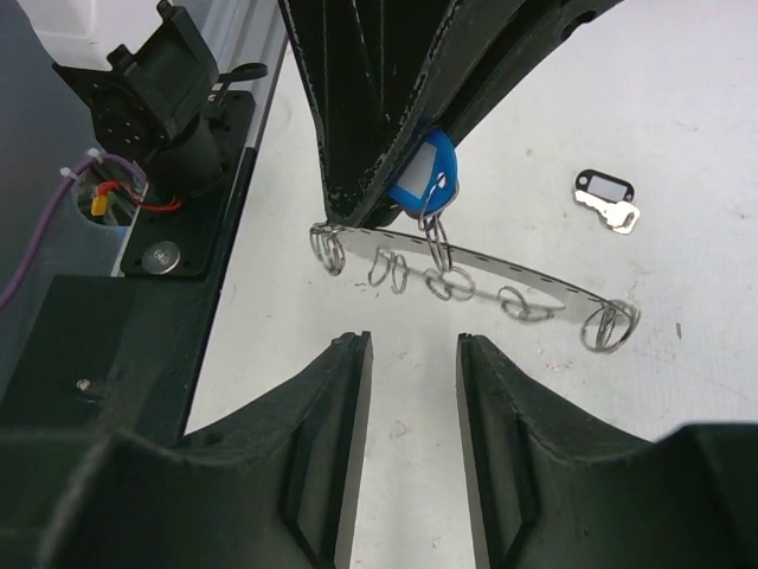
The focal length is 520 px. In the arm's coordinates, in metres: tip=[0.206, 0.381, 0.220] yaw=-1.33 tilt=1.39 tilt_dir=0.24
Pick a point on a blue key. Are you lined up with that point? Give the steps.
Blue key: pixel (428, 180)
Spot straight below the gripper: (422, 472)
Offset right in the image ≈ 0.005 m
Offset up in the image ≈ 0.030 m
Image right, in the arm's axes = (cos(yaw), sin(yaw)) = (cos(-1.33), sin(-1.33)) = (0.238, -0.971)
Image up, in the arm's axes = (-sin(yaw), cos(yaw)) = (0.971, 0.238)
Move = offset right × image right + offset up × image up = 0.005 × (0.238, -0.971) + 0.030 × (0.971, 0.238) = (0.030, 0.002) m
New position = tip + move = (0.206, 0.381) + (0.030, 0.002) = (0.236, 0.383) m
Length of the move = √(0.030² + 0.002²) = 0.030 m
Lined up (within 0.02 m)? 0.030 ≥ 0.02, so no
